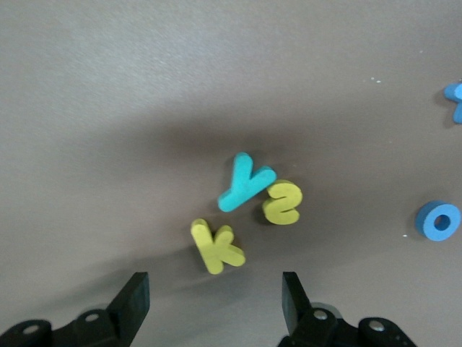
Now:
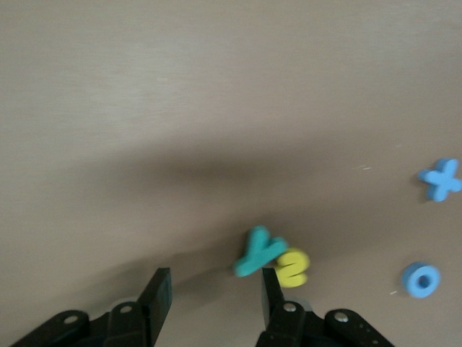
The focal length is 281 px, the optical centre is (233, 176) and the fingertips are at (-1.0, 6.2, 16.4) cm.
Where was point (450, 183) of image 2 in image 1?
out of view
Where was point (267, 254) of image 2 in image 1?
[254, 184]
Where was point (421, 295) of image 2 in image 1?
[438, 238]
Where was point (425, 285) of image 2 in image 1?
[444, 227]
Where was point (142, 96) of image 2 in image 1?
out of view
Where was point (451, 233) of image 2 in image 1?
out of view
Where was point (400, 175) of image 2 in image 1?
[422, 90]
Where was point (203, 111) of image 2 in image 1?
out of view
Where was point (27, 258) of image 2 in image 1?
out of view
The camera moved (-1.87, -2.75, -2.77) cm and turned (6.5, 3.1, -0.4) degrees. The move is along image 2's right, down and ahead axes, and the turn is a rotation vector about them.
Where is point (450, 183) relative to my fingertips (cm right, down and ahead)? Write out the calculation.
Match in image 1: out of view, so can't triangulate
Depth by eye ≈ 19.1 cm
Right of the camera ≈ 15.0 cm
Down from the camera ≈ 0.5 cm
From the fingertips = (right, down, depth) − fingertips = (15.0, 0.5, 19.1) − (-1.0, 6.2, 16.4) = (16.0, -5.7, 2.7) cm
If I closed now, would that point be between the fingertips? no
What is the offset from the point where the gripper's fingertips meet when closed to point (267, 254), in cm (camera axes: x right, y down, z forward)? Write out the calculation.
Match in image 1: (254, 184)
Lens distortion: small
Without the rotation = (254, 184) rotated by (-6.5, -3.1, 0.4) degrees = (239, 216)
Disparity in y = 216 − 254 = -38 px
Pixels from centre = 216 − 176 = 40 px
Depth = (focal length × move down − pixels from centre × move ahead) ÷ disparity = (281 × (-2.75) − 40 × (-2.77)) ÷ (-38) = (-772.75 − (-110.8)) ÷ (-38) = -661.95 ÷ (-38) = 17.4 cm
Right of the camera = (x − centre x) × depth ÷ focal length = (267 − 233) × 17.4 ÷ 281 = 2.1 cm
Down from the camera = (y − centre y) × depth ÷ focal length = (254 − 176) × 17.4 ÷ 281 = 4.8 cm
From the fingertips = (right, down, depth) − fingertips = (2.1, 4.8, 17.4) − (-1.0, 6.2, 16.4) = (3.1, -1.4, 1.0) cm
If I closed now, would that point be between the fingertips? maybe
